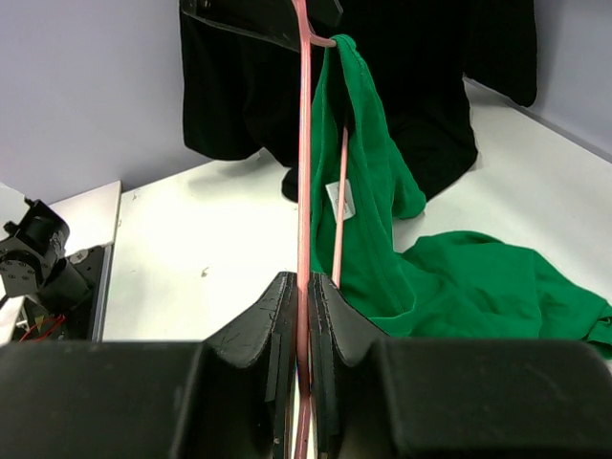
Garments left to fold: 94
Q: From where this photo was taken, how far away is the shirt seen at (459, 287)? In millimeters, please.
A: 371 millimeters.
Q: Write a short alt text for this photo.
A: A robot gripper in front of green cloth and black cloth on a white surface.
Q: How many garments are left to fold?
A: 94 garments
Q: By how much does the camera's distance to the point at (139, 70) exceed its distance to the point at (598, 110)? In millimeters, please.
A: 92 millimeters.
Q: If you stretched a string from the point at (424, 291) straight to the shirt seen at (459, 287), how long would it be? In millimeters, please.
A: 39 millimeters.
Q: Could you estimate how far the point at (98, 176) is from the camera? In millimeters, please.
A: 722 millimeters.
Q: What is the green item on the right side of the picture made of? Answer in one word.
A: Fabric
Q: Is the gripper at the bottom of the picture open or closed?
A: The gripper looks closed or nearly closed, with its two black fingers close together.
